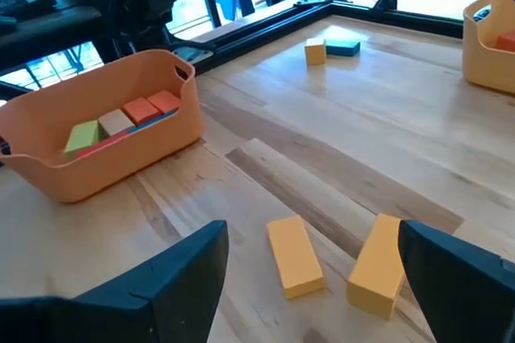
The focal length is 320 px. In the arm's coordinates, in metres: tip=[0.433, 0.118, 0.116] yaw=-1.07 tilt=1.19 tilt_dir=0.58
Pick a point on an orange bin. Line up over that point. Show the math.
Orange bin: at (94, 137)
Going straight down, the gripper lands: below the picture
Error right in the picture ~ -0.259 m
Error up in the picture ~ 0.240 m
Picture right, in the arm's axes = (cos(yaw), sin(yaw)) = (cos(-1.07), sin(-1.07)) = (0.480, -0.877)
Picture up, in the arm's axes = (-sin(yaw), cos(yaw)) = (0.877, 0.480)
Move = error right * picture right + error up * picture up = -0.259 * (0.480, -0.877) + 0.240 * (0.877, 0.480) = (0.086, 0.342) m
New position = tip + move = (0.433, 0.118) + (0.086, 0.342) = (0.519, 0.460) m
Distance to move = sqrt(0.086**2 + 0.342**2) = 0.353 m
Lined up to begin with (within 0.02 m)? 0.353 >= 0.02, so no
